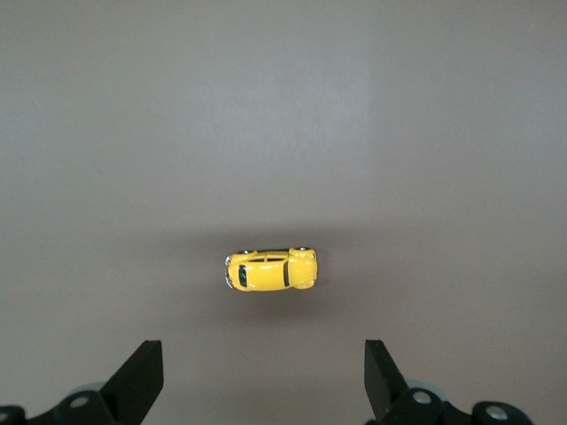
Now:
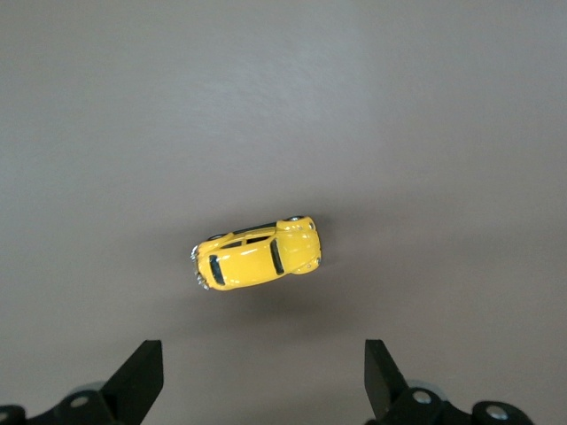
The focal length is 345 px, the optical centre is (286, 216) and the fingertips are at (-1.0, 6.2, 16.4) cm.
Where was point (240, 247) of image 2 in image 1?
[262, 263]
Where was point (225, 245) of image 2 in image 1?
[252, 259]
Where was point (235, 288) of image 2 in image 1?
[252, 290]
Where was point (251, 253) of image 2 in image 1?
[268, 268]
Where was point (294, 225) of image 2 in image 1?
[301, 253]
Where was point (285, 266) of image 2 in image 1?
[290, 282]
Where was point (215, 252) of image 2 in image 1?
[244, 263]
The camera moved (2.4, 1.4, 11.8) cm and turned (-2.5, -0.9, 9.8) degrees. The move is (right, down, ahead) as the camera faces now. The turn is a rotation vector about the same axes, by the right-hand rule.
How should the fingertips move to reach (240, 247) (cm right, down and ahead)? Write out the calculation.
Same point in image 1: (262, 263)
Lens distortion: small
With the camera's turn undone = (262, 263) rotated by (2.5, 0.9, -9.8) degrees = (275, 251)
Shift in x = 275 - 240 = 35 px
Pixels from centre = 275 - 286 = -11 px
Depth = (focal length * move right - pixels from centre * move ahead) / shift = (345 * 2.4 - (-11) * 11.8) / 35 = (828 - (-129.8)) / 35 = 957.8 / 35 = 27.4 cm
Right of the camera = (x - centre x) * depth / focal length = (240 - 286) * 27.4 / 345 = -3.7 cm
Down from the camera = (y - centre y) * depth / focal length = (247 - 216) * 27.4 / 345 = 2.5 cm
From the fingertips = (right, down, depth) - fingertips = (-3.7, 2.5, 27.4) - (-1.0, 6.2, 16.4) = (-2.7, -3.7, 11.0) cm
Would closing now pinch that exact spot? no
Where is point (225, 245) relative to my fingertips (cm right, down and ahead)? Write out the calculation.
Same point in image 1: (252, 259)
Lens distortion: small
With the camera's turn undone = (252, 259) rotated by (2.5, 0.9, -9.8) degrees = (264, 248)
Shift in x = 264 - 225 = 39 px
Pixels from centre = 264 - 286 = -22 px
Depth = (focal length * move right - pixels from centre * move ahead) / shift = (345 * 2.4 - (-22) * 11.8) / 39 = (828 - (-259.6)) / 39 = 1087.6 / 39 = 27.9 cm
Right of the camera = (x - centre x) * depth / focal length = (225 - 286) * 27.9 / 345 = -4.9 cm
Down from the camera = (y - centre y) * depth / focal length = (245 - 216) * 27.9 / 345 = 2.3 cm
From the fingertips = (right, down, depth) - fingertips = (-4.9, 2.3, 27.9) - (-1.0, 6.2, 16.4) = (-3.9, -3.9, 11.5) cm
Would closing now pinch that exact spot? no
